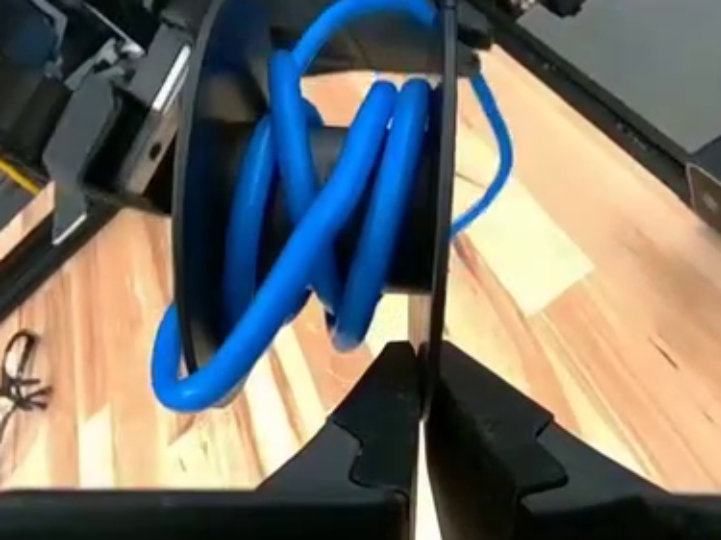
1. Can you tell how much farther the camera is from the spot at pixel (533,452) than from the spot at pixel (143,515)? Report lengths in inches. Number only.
1.2
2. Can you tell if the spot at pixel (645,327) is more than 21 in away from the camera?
No
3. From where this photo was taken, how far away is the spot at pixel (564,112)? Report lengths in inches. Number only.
15.3
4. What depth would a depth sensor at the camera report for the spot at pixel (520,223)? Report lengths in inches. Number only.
14.4
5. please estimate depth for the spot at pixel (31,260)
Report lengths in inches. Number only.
27.0
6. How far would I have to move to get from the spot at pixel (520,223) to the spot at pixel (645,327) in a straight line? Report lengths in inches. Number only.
3.9
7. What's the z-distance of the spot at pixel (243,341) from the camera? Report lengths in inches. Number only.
3.6
